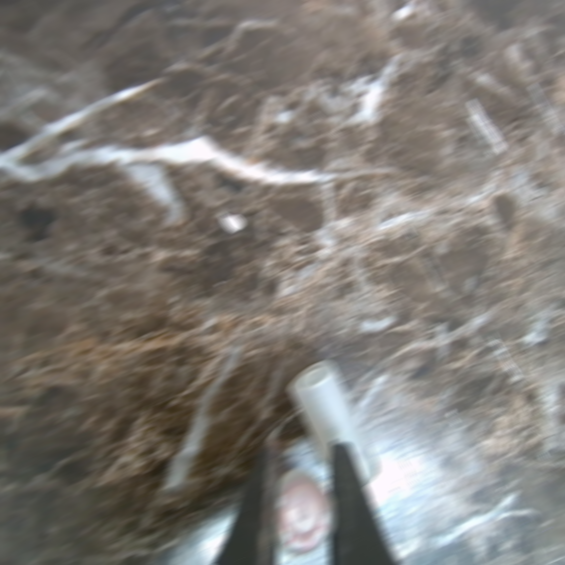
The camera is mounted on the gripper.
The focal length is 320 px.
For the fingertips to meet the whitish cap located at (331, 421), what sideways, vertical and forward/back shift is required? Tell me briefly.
Move the gripper 0.9 centimetres to the right, 0.9 centimetres up and 0.6 centimetres forward.
